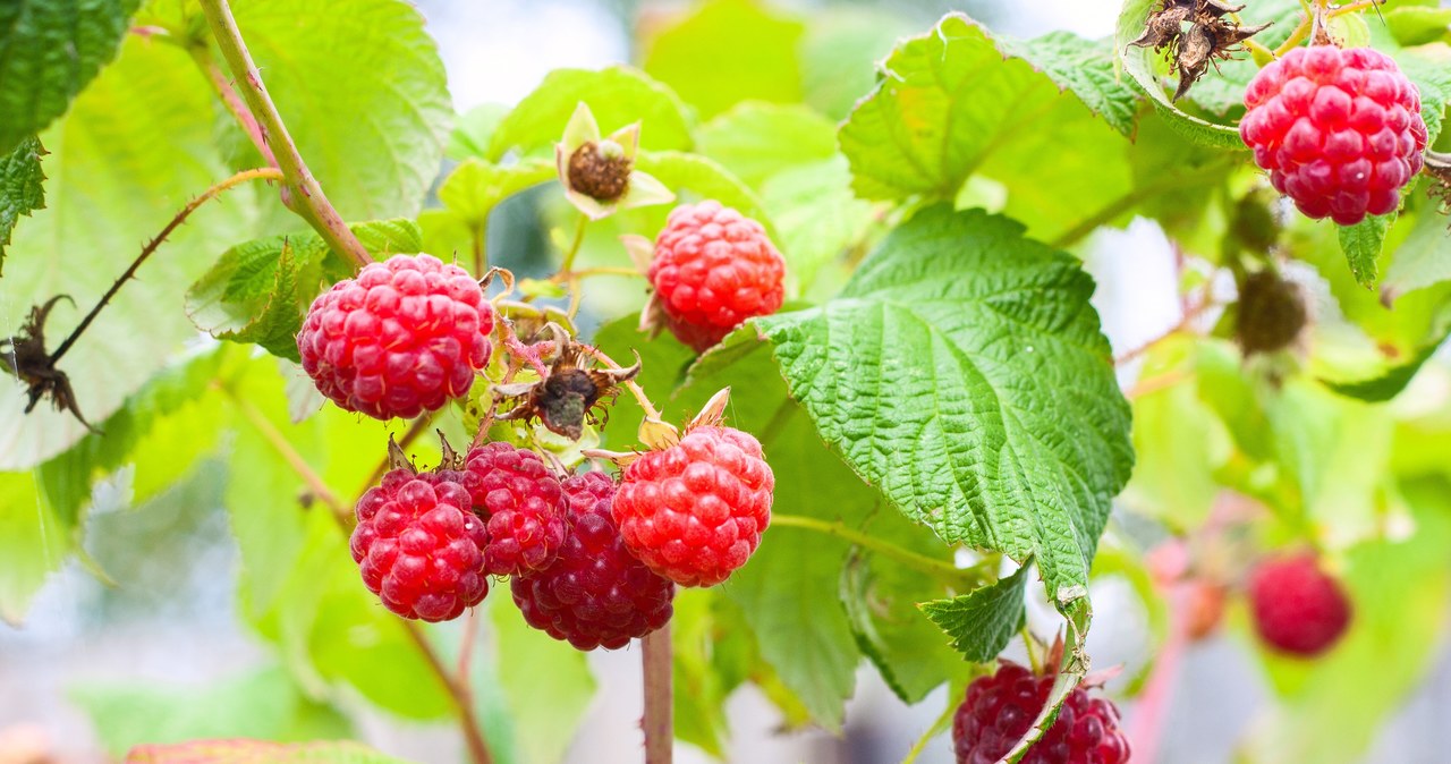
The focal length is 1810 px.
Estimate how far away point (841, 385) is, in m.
0.200
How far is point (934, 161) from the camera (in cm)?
24.8
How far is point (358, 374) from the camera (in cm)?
17.3
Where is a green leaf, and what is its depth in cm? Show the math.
Location: (969, 389)
Endpoints: (862, 264), (1097, 540)
Span in the image = sqrt((1097 - 862)^2 + (540 - 264)^2) = 362 px
Physical span: about 4.1 cm
Distance = focal length * physical span / span in the image = 1810 * 4.1 / 362 = 20.5 cm
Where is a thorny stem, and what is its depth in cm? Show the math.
Location: (159, 239)
Endpoints: (51, 355), (269, 167)
Span in the image = sqrt((269 - 51)^2 + (355 - 167)^2) = 288 px
Physical span: about 3.1 cm
Distance = focal length * physical span / span in the image = 1810 * 3.1 / 288 = 19.5 cm
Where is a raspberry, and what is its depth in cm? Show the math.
Location: (398, 337)
Endpoints: (302, 364), (492, 311)
Span in the image = sqrt((492 - 302)^2 + (364 - 311)^2) = 197 px
Physical span: about 1.9 cm
Distance = focal length * physical span / span in the image = 1810 * 1.9 / 197 = 17.5 cm
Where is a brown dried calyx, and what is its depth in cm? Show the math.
Location: (568, 393)
Endpoints: (499, 416), (638, 372)
Span in the image = sqrt((638 - 499)^2 + (416 - 372)^2) = 146 px
Physical span: about 1.5 cm
Distance = focal length * physical span / span in the image = 1810 * 1.5 / 146 = 18.6 cm
